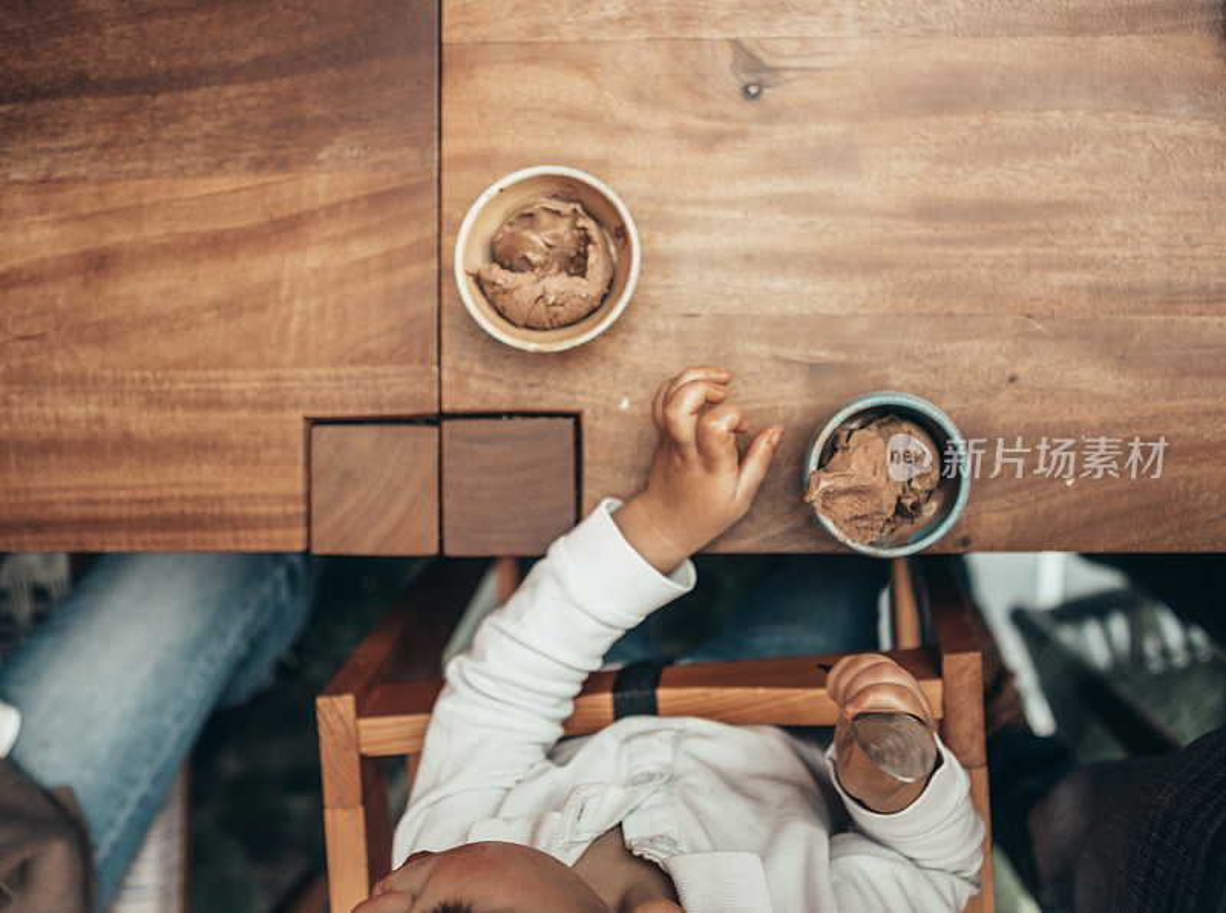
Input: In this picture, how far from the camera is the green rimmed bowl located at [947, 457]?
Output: 19.3 inches
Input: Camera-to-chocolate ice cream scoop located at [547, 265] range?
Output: 19.6 inches
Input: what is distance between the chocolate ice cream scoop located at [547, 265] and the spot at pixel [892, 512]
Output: 8.5 inches
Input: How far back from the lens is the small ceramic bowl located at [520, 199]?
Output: 19.7 inches
